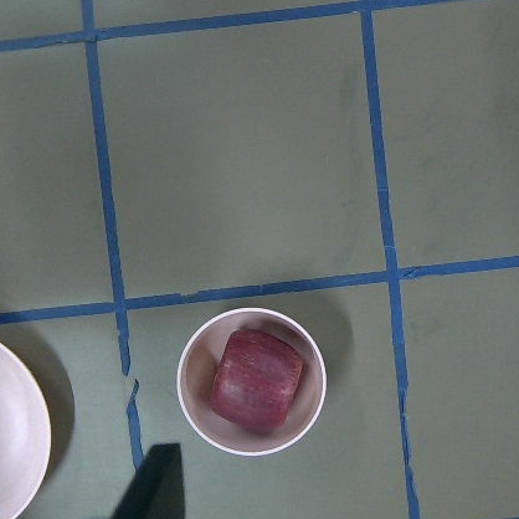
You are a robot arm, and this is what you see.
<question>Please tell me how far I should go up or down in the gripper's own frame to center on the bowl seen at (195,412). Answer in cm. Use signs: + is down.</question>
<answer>11.0</answer>
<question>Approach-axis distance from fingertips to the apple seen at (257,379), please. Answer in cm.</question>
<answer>29.2</answer>
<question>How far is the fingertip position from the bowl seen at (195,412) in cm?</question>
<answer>33.9</answer>
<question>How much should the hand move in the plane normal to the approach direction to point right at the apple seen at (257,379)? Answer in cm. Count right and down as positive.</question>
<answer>-5.8, 7.9</answer>
